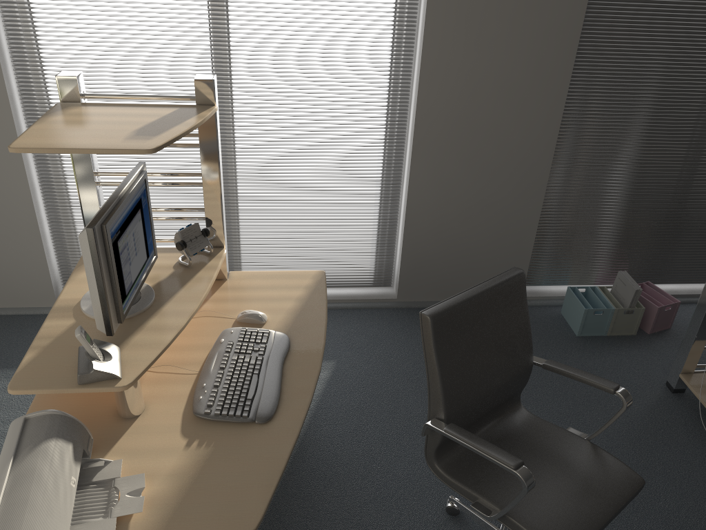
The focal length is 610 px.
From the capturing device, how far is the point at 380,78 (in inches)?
124

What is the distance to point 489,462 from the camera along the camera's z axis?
2.08 m

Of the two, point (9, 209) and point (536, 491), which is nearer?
point (536, 491)

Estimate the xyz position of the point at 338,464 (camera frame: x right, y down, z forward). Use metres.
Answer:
(-0.07, 0.88, 2.69)

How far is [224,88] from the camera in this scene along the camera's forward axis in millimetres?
3183

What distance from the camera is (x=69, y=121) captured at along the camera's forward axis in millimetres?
1971

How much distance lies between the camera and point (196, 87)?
2177 mm

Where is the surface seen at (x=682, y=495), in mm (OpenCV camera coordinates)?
(1419, 991, 2635)

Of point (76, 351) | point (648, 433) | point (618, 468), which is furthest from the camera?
point (648, 433)

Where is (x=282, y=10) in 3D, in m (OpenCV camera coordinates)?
(-0.35, -1.26, 3.04)

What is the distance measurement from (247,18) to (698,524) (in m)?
2.99

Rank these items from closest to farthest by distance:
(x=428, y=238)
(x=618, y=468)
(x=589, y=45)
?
(x=618, y=468) < (x=589, y=45) < (x=428, y=238)

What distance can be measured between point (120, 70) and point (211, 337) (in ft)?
5.46

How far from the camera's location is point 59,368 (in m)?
1.82

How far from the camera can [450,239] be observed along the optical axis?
359 cm

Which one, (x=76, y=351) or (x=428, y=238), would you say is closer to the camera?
(x=76, y=351)

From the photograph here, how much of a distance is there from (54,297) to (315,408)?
171 cm

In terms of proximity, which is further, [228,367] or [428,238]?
[428,238]

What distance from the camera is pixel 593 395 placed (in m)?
3.16

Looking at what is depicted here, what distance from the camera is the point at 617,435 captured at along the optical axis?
9.60ft

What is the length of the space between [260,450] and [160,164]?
1.97 m

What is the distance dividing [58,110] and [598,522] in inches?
86.1

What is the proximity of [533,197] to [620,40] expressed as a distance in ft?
3.00
